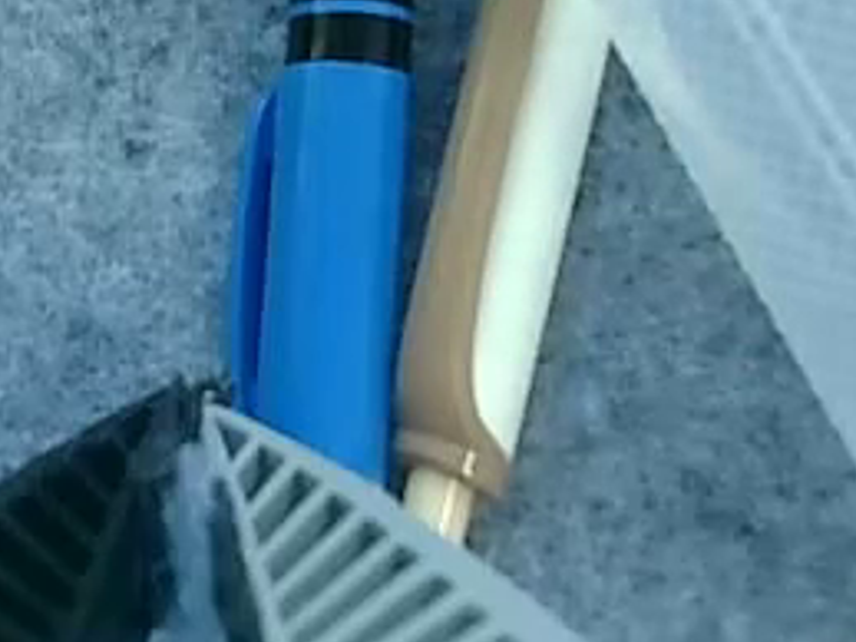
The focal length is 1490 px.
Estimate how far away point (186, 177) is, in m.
0.14
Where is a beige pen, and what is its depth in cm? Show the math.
Location: (484, 282)
Endpoints: (434, 212), (562, 242)
Apparent size = √((562 - 434)² + (242 - 212)²) = 131 px
True size ≈ 1.2 cm
Depth = focal length × true size / apparent size = 1490 × 1.2 / 131 = 13.6 cm
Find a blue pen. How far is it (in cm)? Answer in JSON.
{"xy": [318, 243], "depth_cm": 12.8}
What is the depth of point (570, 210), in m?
0.13
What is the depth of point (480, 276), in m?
0.13
